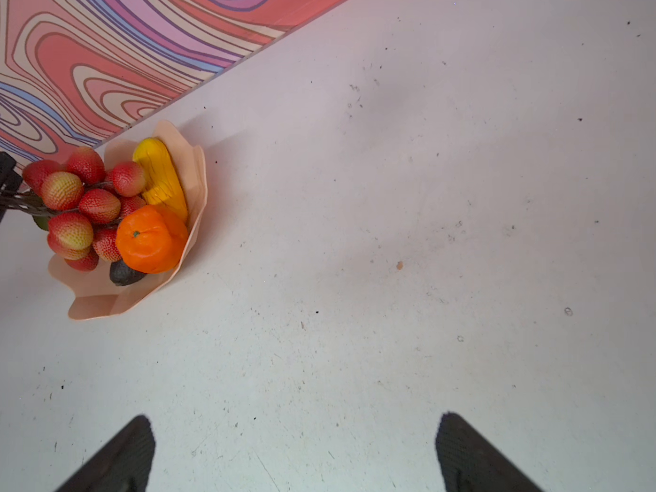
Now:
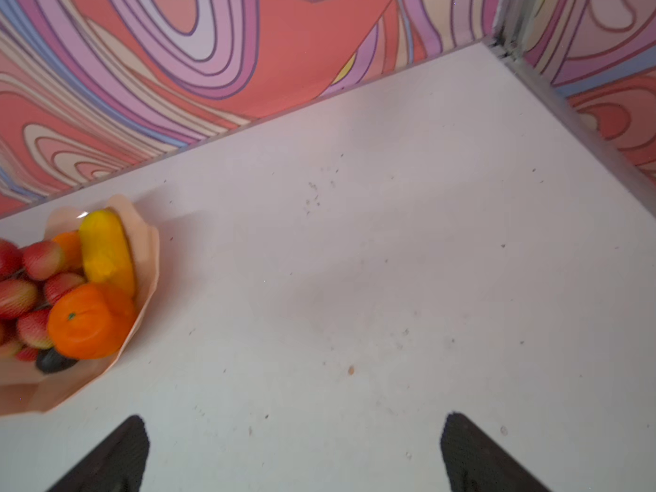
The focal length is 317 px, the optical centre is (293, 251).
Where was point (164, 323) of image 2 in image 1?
[217, 239]
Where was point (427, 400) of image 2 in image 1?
[482, 289]
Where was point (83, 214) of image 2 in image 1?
[135, 144]
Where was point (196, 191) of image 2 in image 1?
[235, 113]
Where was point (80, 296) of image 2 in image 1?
[142, 216]
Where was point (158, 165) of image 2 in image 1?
[197, 92]
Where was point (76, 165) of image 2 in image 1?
[123, 104]
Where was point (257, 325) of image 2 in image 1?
[303, 233]
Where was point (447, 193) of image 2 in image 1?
[511, 70]
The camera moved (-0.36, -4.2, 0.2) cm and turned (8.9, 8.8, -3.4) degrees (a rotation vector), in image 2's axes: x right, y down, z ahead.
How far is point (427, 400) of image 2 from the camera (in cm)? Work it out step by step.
Match in image 1: (482, 289)
Lens distortion: small, but non-square pixels can throw off triangulation
Depth by eye ≈ 27.8 cm
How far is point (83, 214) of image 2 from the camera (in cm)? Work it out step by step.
Match in image 1: (135, 144)
Lens distortion: small, but non-square pixels can throw off triangulation
Depth by eye ≈ 42.6 cm
